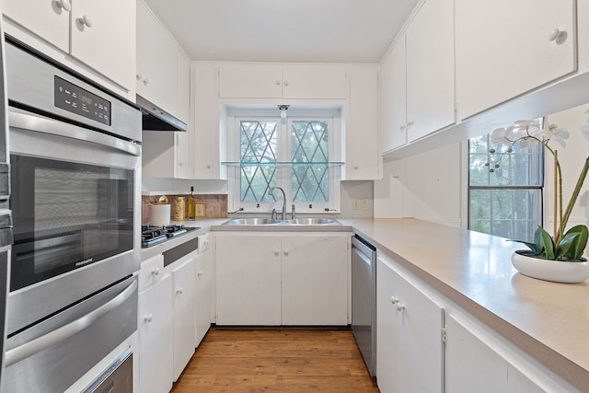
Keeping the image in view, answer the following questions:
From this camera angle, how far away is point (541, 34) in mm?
931

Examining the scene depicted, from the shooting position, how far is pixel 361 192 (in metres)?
2.87

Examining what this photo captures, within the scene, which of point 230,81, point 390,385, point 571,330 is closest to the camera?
point 571,330

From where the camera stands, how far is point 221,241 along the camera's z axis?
7.59 feet

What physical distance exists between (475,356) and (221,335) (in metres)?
1.96

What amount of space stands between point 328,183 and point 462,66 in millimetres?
1671

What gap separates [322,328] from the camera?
2381 millimetres

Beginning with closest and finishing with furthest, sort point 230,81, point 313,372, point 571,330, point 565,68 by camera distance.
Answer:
point 571,330 < point 565,68 < point 313,372 < point 230,81

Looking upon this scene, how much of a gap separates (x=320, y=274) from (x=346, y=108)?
4.68 feet

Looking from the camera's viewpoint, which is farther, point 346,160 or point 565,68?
point 346,160

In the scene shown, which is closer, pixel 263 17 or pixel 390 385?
pixel 390 385

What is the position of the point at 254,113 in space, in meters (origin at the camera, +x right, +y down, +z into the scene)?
(-0.39, -0.81, 2.91)

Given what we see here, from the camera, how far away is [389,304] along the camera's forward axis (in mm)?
1390

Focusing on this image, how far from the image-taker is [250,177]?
9.60 feet

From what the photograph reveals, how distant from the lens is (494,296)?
0.73m

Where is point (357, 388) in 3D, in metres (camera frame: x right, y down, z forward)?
(0.36, 1.09, 1.69)

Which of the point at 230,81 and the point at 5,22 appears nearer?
the point at 5,22

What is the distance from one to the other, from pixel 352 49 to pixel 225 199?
1702mm

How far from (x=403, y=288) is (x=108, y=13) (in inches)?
56.1

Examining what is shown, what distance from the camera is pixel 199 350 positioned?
2074mm

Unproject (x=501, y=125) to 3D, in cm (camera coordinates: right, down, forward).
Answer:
(102, -35, 148)

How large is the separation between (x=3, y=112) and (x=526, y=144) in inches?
50.2

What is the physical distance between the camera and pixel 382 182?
2771mm
